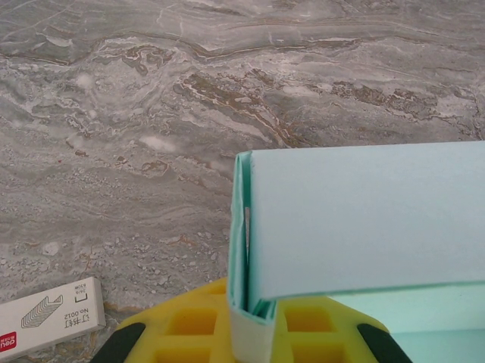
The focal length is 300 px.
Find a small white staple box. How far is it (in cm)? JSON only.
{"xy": [39, 321], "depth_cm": 17.1}
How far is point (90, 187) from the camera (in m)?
0.235
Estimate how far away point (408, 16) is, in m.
0.420
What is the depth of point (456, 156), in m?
0.068
